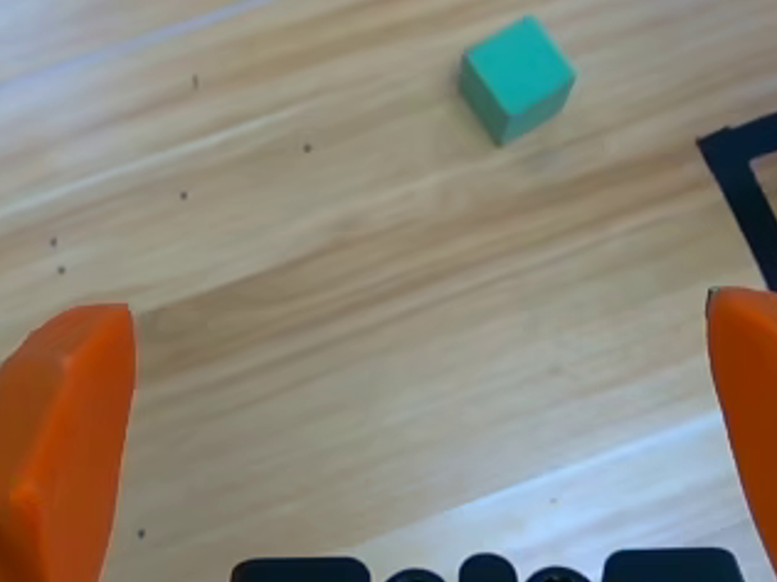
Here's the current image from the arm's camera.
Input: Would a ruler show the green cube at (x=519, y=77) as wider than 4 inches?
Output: no
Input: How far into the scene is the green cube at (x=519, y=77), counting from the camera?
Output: Looks like 462 millimetres.
